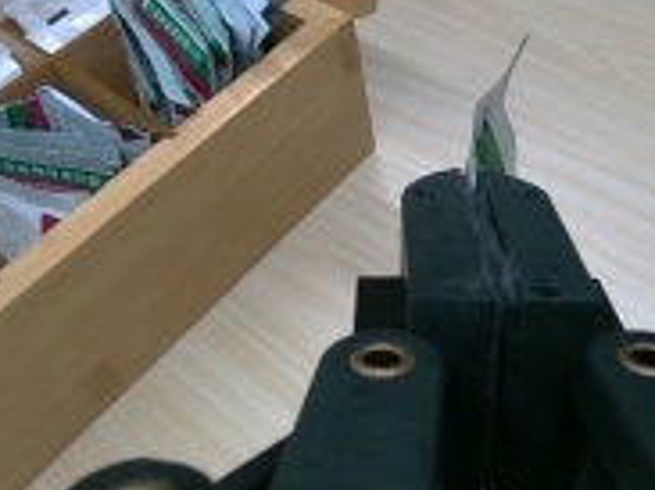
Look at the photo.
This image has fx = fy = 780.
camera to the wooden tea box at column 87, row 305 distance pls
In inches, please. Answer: 10.1 inches.
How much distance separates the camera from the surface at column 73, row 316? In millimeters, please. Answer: 254 millimeters.
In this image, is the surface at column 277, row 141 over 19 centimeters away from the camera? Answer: Yes.
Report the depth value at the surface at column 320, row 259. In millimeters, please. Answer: 314 millimeters.
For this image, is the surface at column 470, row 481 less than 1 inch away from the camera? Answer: No.
